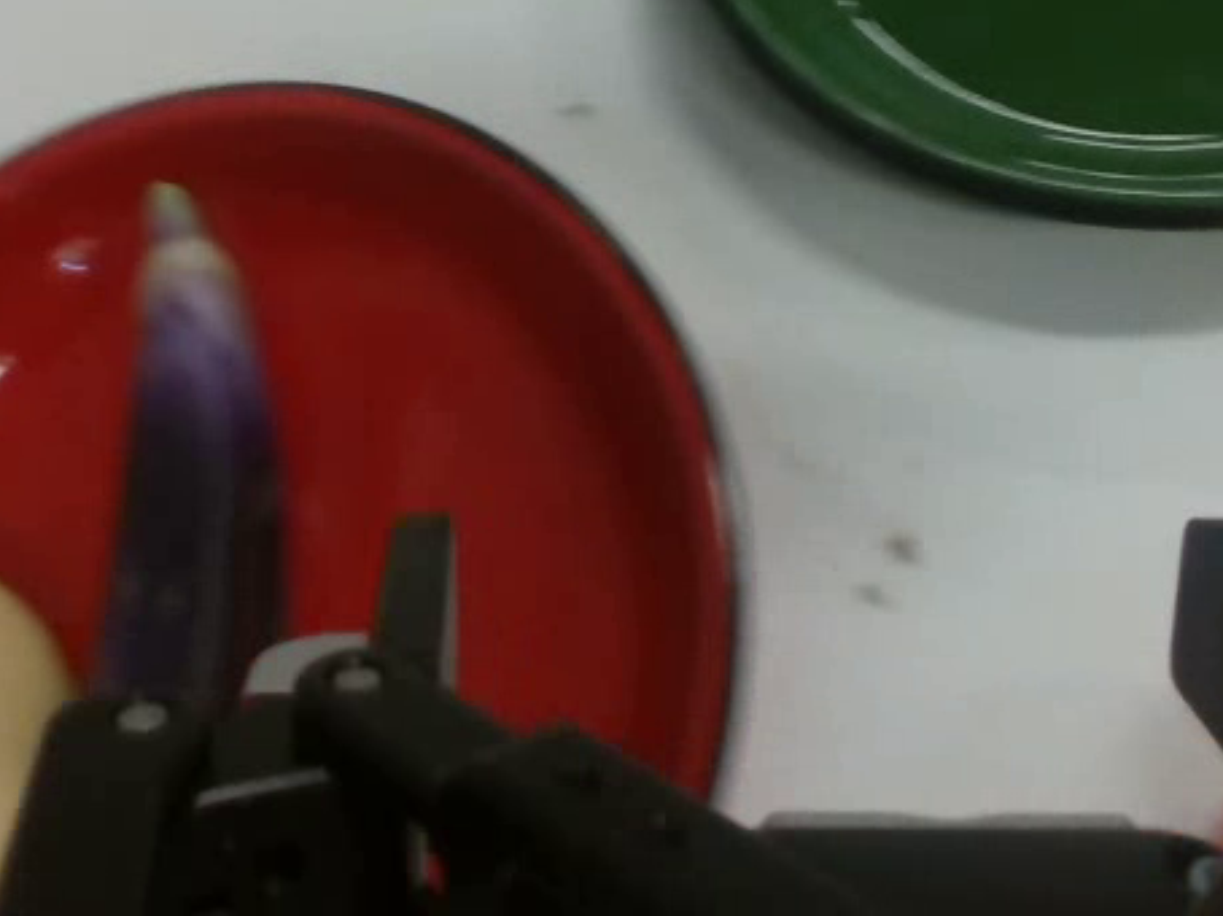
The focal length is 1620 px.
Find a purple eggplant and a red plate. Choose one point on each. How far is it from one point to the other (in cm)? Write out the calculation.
Purple eggplant: at (197, 580), depth ≈ 33.9 cm
Red plate: at (472, 356), depth ≈ 36.9 cm
Gap across the image ≈ 7.1 cm
Depth gap = 36.9 − 33.9 = 3.0 cm
Distance = √(gap across the image² + depth gap²) = √(7.1² + 3.0²) = 7.7 cm
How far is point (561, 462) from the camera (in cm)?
35.3
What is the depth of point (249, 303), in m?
0.390
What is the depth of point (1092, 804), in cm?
30.4
